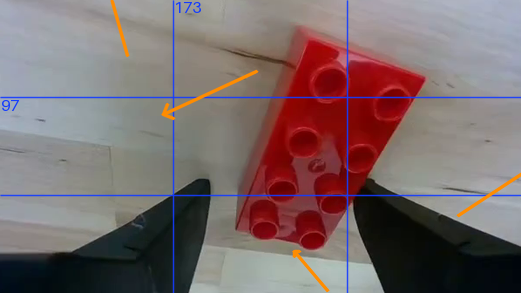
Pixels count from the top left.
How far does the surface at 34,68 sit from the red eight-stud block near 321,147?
About 85 millimeters.
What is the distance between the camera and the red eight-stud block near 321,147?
The red eight-stud block near 321,147 sits about 79 millimeters away.
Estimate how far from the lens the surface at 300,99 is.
About 72 millimeters from the camera.
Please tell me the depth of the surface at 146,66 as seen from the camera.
Depth: 80 millimeters.
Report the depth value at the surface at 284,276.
Depth: 131 millimeters.
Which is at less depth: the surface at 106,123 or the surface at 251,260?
It looks like the surface at 106,123 is nearer.
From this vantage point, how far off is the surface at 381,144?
Roughly 78 millimeters.
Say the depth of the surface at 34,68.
Looks like 80 millimeters.
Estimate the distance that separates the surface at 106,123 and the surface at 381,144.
Estimated: 83 millimeters.
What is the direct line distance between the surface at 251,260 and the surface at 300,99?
It comes to 83 millimeters.
